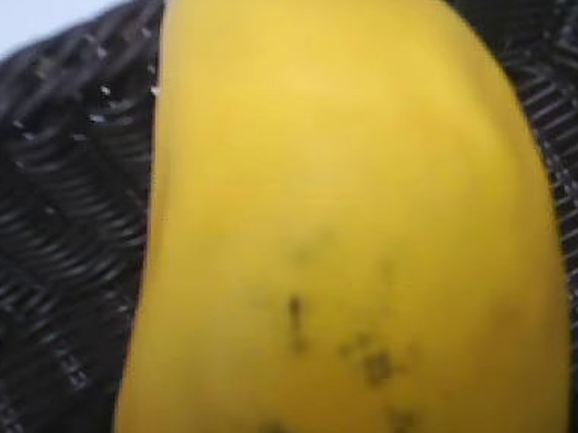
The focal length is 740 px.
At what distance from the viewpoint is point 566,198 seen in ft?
0.890

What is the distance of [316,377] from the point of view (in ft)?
0.234

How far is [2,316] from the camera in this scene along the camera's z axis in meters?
0.268

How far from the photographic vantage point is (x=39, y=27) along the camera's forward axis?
0.310 metres

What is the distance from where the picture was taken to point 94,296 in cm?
27.1

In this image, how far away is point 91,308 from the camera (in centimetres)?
27.0

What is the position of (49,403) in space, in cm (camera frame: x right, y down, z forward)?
(-8.3, 6.5, 26.0)

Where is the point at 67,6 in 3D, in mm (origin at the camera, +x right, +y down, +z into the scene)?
(-91, -86, 312)

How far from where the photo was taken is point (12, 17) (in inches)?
12.28

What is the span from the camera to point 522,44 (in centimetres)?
28.1

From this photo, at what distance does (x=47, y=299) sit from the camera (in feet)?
0.879

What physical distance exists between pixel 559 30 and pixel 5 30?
0.219m

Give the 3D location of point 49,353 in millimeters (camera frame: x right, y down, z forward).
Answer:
(-85, 49, 265)
